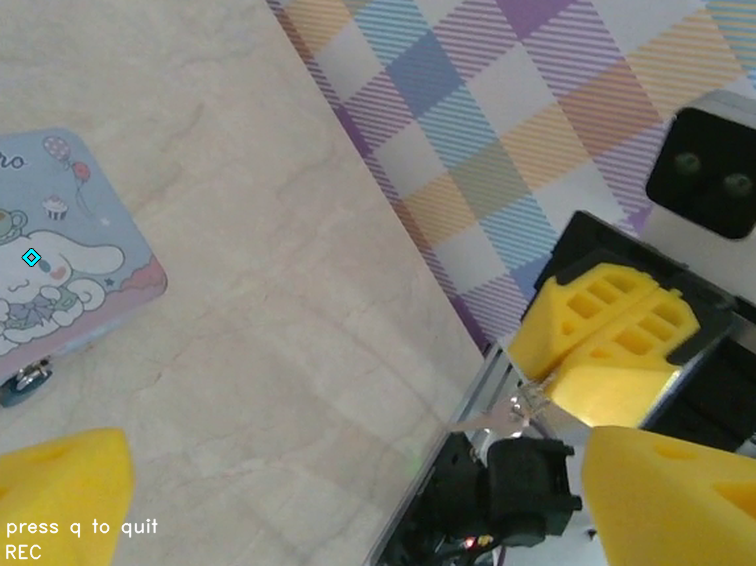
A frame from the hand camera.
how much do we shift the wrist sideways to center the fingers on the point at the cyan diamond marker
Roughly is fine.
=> That's 7 inches left.
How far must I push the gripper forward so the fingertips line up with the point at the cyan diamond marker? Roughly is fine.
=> That'd be 8 inches.
